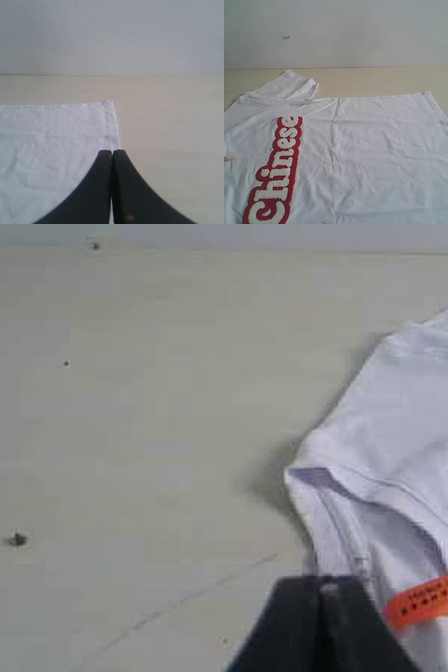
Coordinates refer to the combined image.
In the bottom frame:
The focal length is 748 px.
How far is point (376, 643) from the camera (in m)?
0.093
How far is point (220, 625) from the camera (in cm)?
32.8
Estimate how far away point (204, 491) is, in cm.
40.1
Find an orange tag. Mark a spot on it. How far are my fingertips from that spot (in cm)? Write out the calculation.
Where the fingertips would meet: at (321, 632), depth ~ 12.0 cm
Orange tag: at (439, 598), depth ~ 32.1 cm
Forward = object depth - fingertip depth = 32.1 - 12.0 = 20.1 cm
Right of the fingertips ~ 5.3 cm
Down from the fingertips ~ 3.9 cm
Straight-line distance = sqrt(forward**2 + right**2 + down**2) = sqrt(20.1**2 + 5.3**2 + 3.9**2) = 21.1 cm
